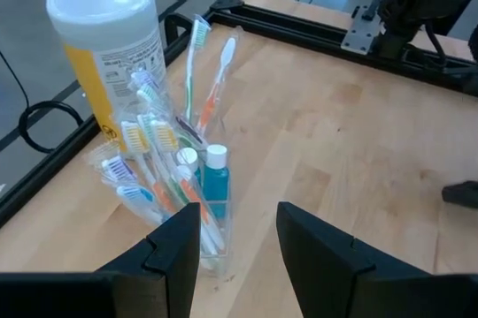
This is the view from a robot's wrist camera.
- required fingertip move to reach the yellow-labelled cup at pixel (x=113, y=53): 10.6 centimeters left, 6.0 centimeters up, 20.3 centimeters forward
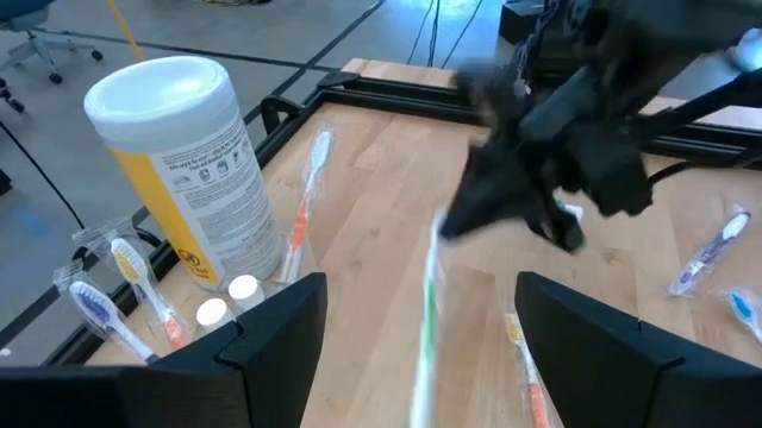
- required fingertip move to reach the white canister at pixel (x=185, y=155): 16.1 centimeters left, 0.1 centimeters up, 19.0 centimeters forward
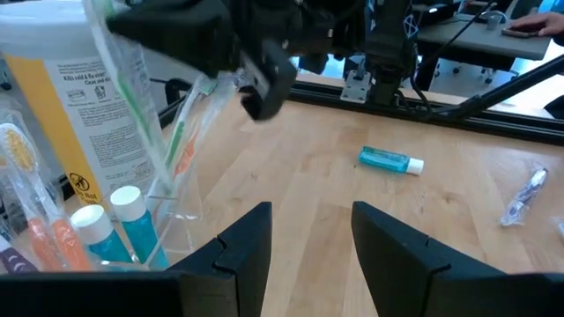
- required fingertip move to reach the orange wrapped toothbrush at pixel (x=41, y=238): 16.6 centimeters left, 5.3 centimeters down, 5.6 centimeters forward
